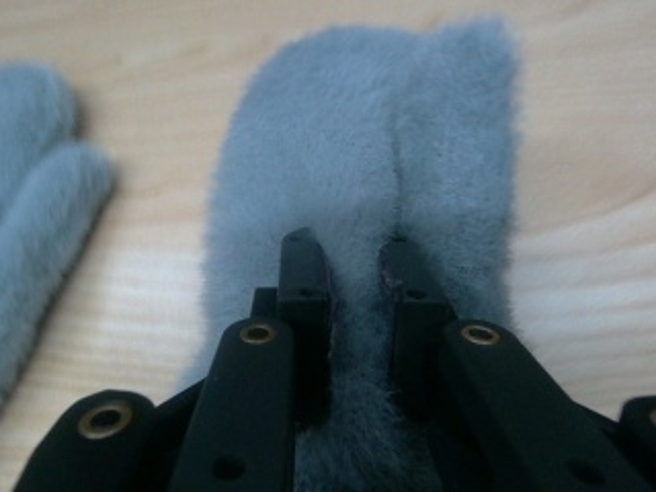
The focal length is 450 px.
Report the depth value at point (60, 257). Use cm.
15.5 cm
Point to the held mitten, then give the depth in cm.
(367, 162), 11.5 cm
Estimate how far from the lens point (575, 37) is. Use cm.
19.9 cm
